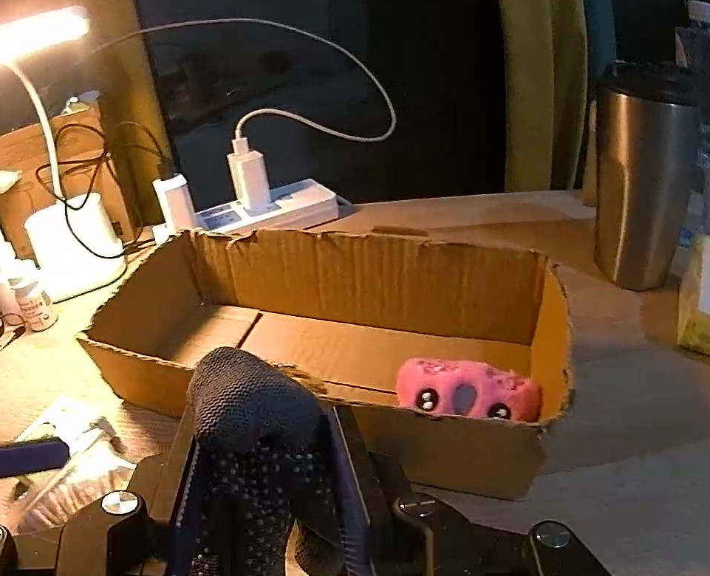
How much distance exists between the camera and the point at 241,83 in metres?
0.685

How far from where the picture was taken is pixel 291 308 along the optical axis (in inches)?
12.94

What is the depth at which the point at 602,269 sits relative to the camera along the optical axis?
0.344 meters

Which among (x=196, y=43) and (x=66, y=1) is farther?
(x=196, y=43)

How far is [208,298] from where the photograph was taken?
34.9 centimetres

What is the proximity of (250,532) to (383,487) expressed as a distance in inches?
1.37

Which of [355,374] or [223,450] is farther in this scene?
[355,374]

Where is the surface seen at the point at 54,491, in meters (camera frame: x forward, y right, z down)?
(0.176, -0.147, 0.105)

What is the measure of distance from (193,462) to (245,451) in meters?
0.014

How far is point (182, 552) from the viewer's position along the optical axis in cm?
6.7

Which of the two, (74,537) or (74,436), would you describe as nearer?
(74,537)

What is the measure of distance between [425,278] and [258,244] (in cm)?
11.7

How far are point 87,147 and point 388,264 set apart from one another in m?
0.358

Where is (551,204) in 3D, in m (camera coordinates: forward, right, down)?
(0.463, 0.219, -0.091)

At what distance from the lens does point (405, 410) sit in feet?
0.561

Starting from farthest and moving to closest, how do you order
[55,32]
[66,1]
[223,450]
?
[66,1], [55,32], [223,450]

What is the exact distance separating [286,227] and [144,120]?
0.252 meters

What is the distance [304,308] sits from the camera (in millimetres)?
325

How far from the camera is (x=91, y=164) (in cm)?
42.7

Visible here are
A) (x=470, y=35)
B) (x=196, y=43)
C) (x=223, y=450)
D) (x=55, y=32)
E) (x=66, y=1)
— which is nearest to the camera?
(x=223, y=450)

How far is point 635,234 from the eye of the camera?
0.986 feet

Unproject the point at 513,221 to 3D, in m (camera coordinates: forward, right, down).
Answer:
(0.440, 0.162, -0.067)

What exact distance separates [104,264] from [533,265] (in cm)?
39.4
